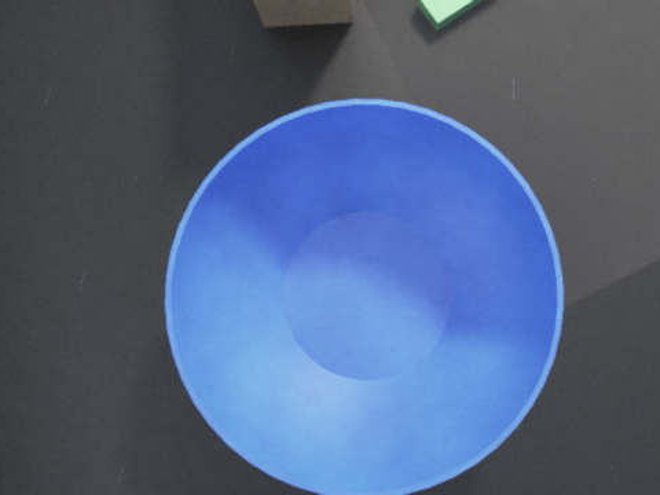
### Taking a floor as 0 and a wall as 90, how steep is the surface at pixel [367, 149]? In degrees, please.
~53°.

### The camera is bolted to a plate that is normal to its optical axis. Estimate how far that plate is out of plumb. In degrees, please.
~82°.

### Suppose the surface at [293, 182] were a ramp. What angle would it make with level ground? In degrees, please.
~49°.

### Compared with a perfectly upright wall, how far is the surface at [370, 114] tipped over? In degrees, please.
~16°.

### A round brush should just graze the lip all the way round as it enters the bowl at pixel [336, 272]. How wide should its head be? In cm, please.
~24 cm.

